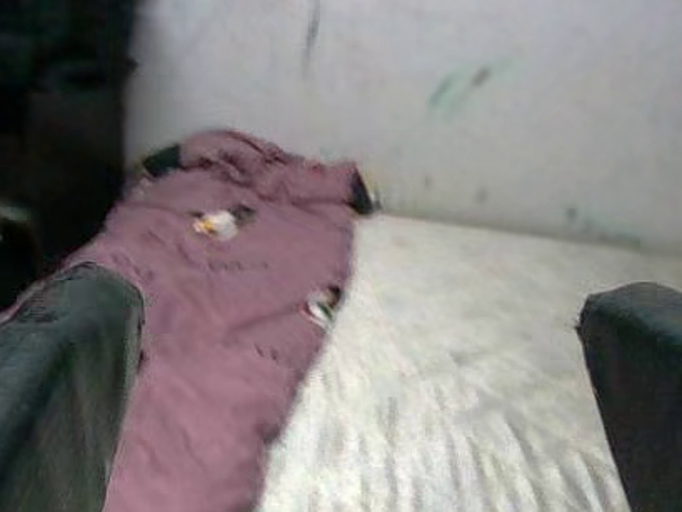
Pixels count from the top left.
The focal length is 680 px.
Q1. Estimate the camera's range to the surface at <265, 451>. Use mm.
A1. 691 mm

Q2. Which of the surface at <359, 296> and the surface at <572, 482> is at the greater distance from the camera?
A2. the surface at <359, 296>

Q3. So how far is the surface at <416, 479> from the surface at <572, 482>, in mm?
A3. 169 mm

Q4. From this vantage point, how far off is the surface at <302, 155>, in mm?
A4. 1473 mm

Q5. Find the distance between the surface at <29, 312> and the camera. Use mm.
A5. 76 mm

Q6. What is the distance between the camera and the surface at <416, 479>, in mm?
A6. 691 mm

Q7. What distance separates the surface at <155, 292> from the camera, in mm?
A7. 958 mm

